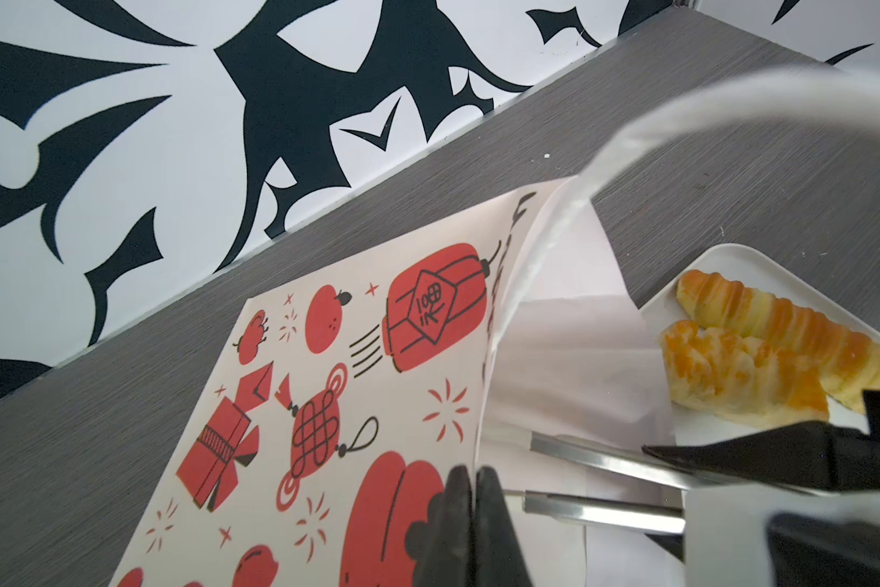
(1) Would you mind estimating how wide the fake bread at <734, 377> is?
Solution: I'd put it at 6.1 centimetres.
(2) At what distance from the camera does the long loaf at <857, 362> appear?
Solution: Looks like 27.3 centimetres.
